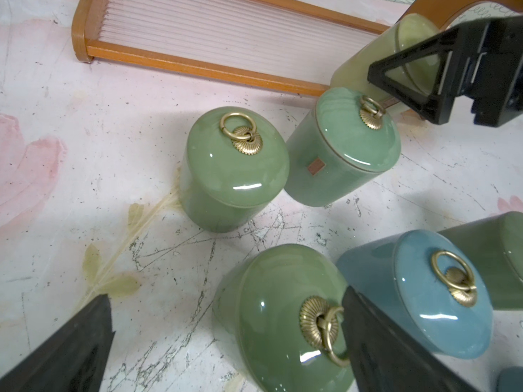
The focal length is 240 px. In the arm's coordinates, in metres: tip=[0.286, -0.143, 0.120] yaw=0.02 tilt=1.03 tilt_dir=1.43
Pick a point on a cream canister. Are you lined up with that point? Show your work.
Cream canister: pixel (355, 63)
Going straight down, the gripper lands at: (193, 316)
Offset right in the image ≈ 0.149 m
Offset up in the image ≈ 0.223 m
Image right, in the arm's axes = (cos(yaw), sin(yaw)) = (cos(0.02), sin(0.02)) = (1.000, 0.020)
Image up, in the arm's axes = (-sin(yaw), cos(yaw)) = (-0.020, 1.000)
Move = offset right × image right + offset up × image up = 0.149 × (1.000, 0.020) + 0.223 × (-0.020, 1.000) = (0.145, 0.226) m
New position = tip + move = (0.286, -0.143) + (0.145, 0.226) = (0.431, 0.083) m
Length of the move = √(0.145² + 0.226²) = 0.269 m
Lined up (within 0.02 m)? 0.269 ≥ 0.02, so no
